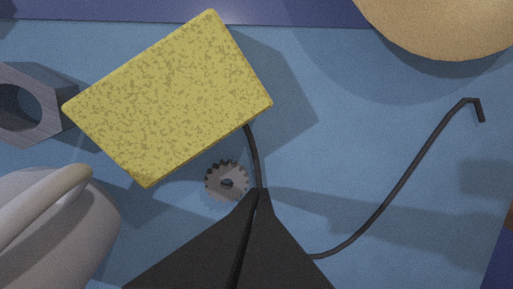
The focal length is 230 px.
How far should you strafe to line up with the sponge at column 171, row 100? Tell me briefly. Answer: Maybe 0.04 m to the left.
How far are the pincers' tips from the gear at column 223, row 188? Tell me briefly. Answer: Estimated at 0.03 m.
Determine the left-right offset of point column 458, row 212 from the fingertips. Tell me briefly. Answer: Looks like 0.20 m to the right.
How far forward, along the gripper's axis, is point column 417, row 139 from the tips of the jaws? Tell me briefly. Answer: 0.03 m.
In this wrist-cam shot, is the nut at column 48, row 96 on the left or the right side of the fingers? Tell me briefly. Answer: Easy: left.
